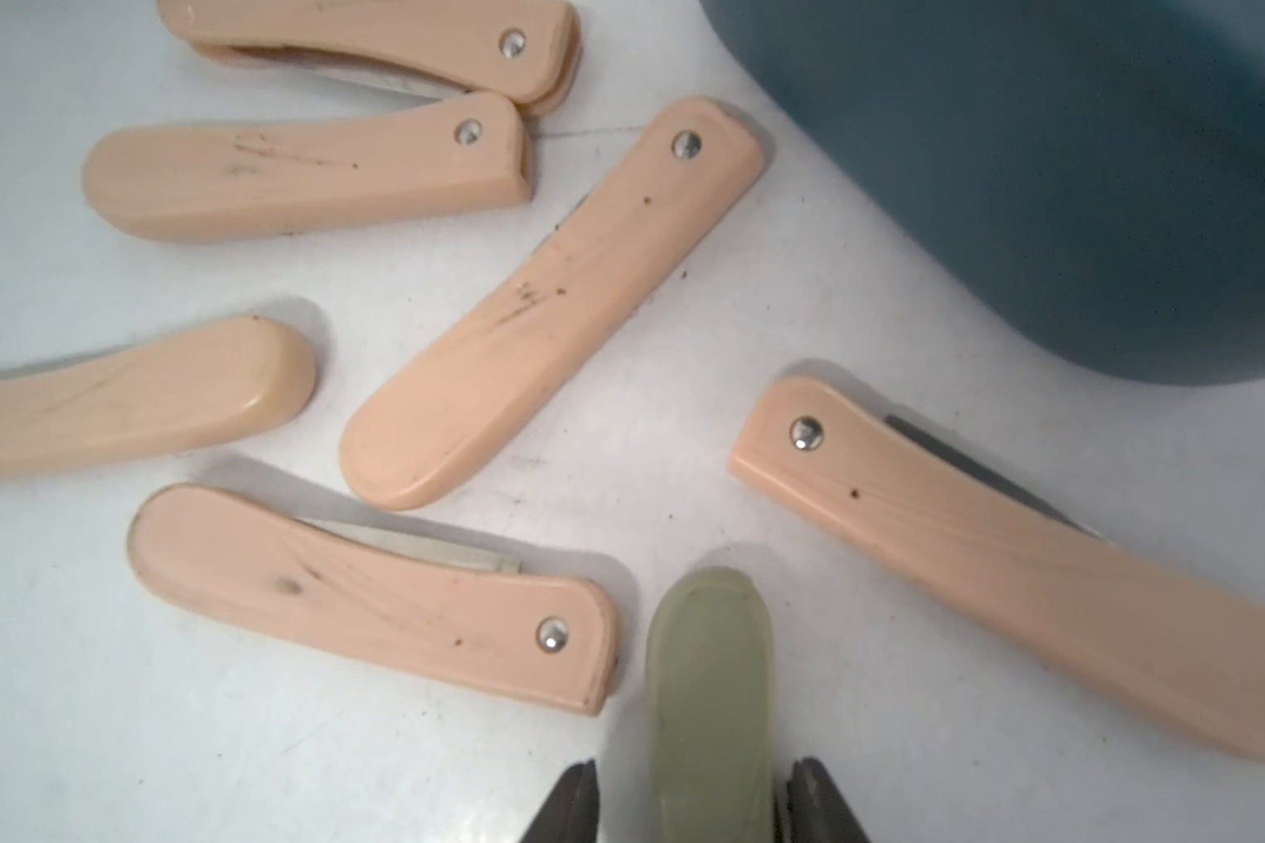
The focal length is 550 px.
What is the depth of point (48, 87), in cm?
13.6
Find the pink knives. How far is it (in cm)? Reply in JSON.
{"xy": [369, 595], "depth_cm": 10.1}
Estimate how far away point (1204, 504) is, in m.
0.096
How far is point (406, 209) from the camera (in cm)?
11.6
